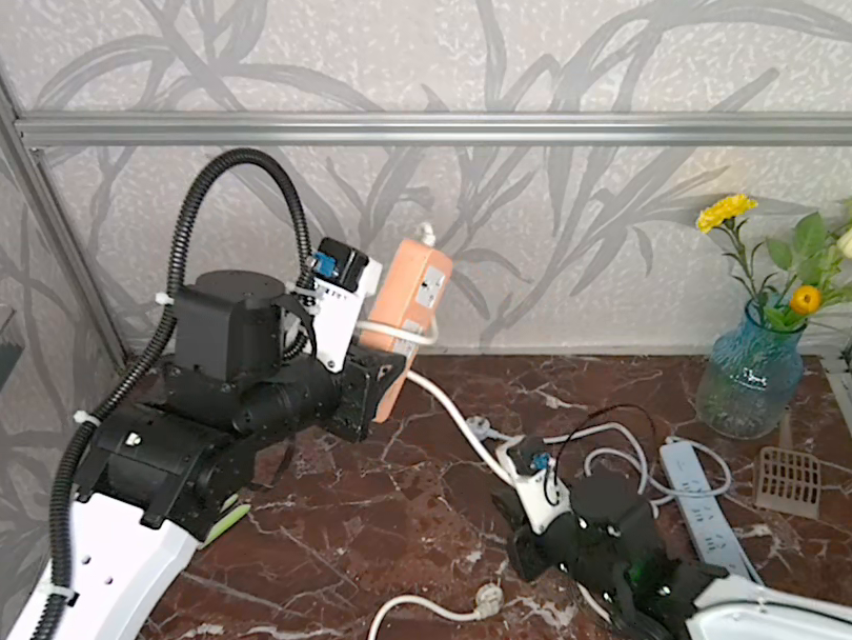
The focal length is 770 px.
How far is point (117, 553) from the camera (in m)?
0.43
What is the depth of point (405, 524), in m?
1.03
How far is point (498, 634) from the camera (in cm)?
93.6
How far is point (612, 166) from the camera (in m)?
1.03
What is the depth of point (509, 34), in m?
0.90
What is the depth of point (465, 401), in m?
1.18
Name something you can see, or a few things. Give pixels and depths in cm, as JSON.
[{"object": "aluminium frame back bar", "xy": [346, 130], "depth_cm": 136.8}, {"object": "artificial flower bouquet", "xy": [792, 281], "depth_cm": 102.3}, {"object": "brown slotted plastic scoop", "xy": [788, 479], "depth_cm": 105.1}, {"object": "blue glass vase", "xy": [749, 381], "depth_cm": 104.8}]
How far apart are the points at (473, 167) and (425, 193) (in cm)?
7.4
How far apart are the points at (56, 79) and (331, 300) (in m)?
0.62
